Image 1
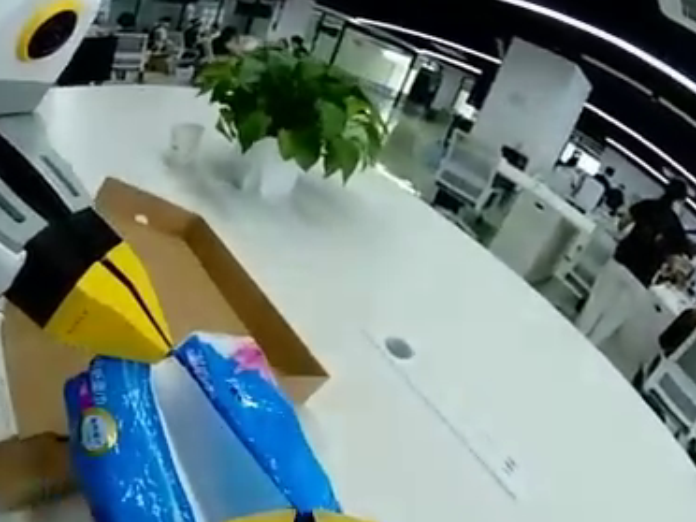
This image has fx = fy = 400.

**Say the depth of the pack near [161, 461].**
In this image, the depth of the pack near [161, 461] is roughly 111 mm.

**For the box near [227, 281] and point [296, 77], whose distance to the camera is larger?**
Measured from the camera, the farther of the box near [227, 281] and point [296, 77] is point [296, 77].

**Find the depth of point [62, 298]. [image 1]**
From the lens, point [62, 298] is about 104 mm away.

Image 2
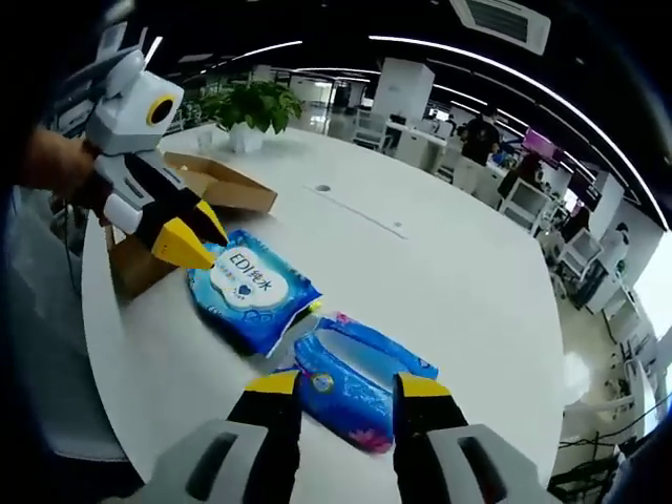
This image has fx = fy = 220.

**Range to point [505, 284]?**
In this image, the depth of point [505, 284] is roughly 398 mm.

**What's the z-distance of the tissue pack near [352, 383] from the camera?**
Looking through the camera, the tissue pack near [352, 383] is about 158 mm away.

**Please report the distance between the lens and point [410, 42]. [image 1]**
From where the picture was taken, point [410, 42] is about 5782 mm away.

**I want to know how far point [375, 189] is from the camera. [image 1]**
Seen from the camera, point [375, 189] lies at a depth of 1087 mm.

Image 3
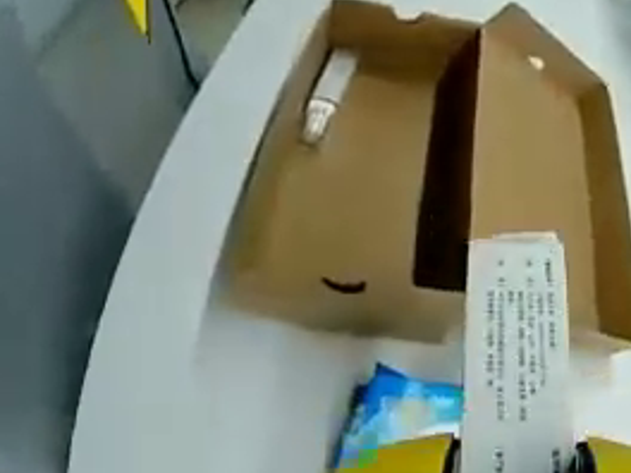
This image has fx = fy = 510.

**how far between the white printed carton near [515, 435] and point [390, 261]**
The 3D distance between the white printed carton near [515, 435] and point [390, 261] comes to 309 mm.

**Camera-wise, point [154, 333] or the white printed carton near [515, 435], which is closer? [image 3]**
Looking at point [154, 333] and the white printed carton near [515, 435], the camera sits closer to the white printed carton near [515, 435].

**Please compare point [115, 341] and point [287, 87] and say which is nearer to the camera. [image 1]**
Depth-wise, of point [115, 341] and point [287, 87], the nearer is point [115, 341].

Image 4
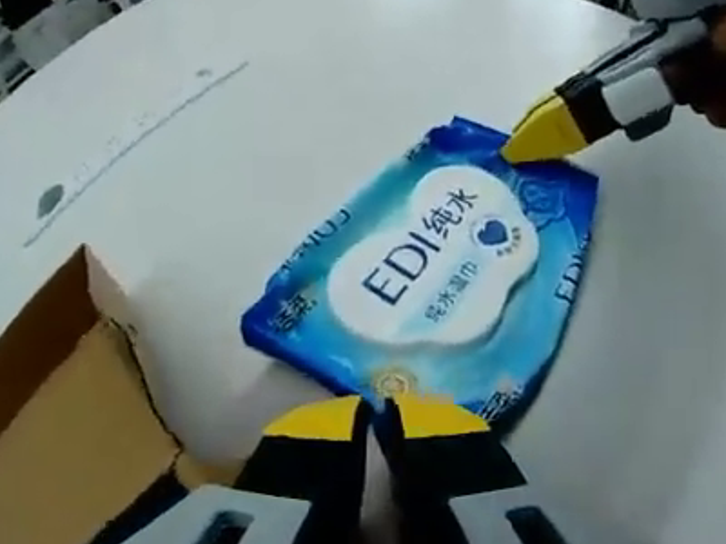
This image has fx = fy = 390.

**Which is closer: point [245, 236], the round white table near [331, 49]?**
Comparing point [245, 236] and the round white table near [331, 49], the smaller distance from the camera belongs to point [245, 236].

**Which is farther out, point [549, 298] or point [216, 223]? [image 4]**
Comparing point [216, 223] and point [549, 298], the more distant object is point [216, 223].

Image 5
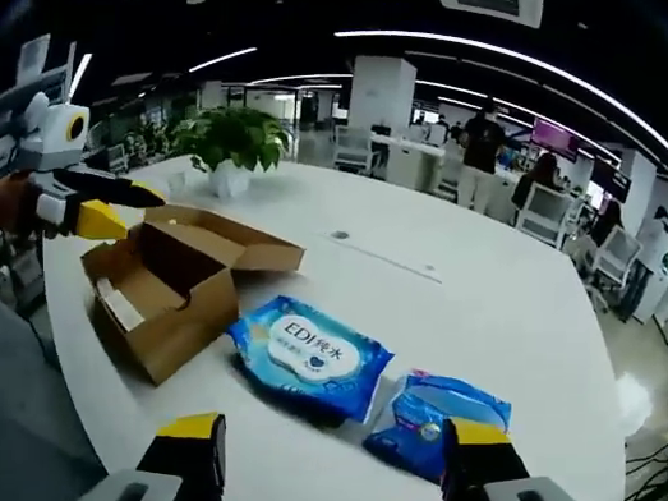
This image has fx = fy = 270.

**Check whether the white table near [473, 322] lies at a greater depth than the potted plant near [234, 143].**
no

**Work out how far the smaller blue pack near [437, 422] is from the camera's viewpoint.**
The distance from the camera to the smaller blue pack near [437, 422] is 185 mm.

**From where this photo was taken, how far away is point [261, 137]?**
Seen from the camera, point [261, 137] lies at a depth of 713 mm.

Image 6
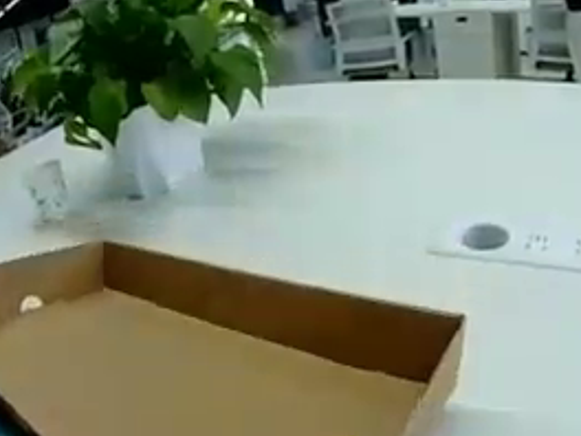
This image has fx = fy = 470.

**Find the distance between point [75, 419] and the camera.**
The z-distance from the camera to point [75, 419] is 191 mm.

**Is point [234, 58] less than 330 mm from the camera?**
no

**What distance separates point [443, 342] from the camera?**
Relative to the camera, point [443, 342] sits at a depth of 201 mm.

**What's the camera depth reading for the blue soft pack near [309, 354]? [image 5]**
In camera coordinates, the blue soft pack near [309, 354] has a depth of 273 mm.

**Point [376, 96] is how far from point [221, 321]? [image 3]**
Point [221, 321] and point [376, 96] sit about 272 mm from each other.

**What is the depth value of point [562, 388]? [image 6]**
The distance between the lens and point [562, 388] is 217 mm.

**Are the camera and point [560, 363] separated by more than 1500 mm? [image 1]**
no

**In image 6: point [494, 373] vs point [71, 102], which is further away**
Between point [494, 373] and point [71, 102], the greater distance from the camera belongs to point [71, 102].

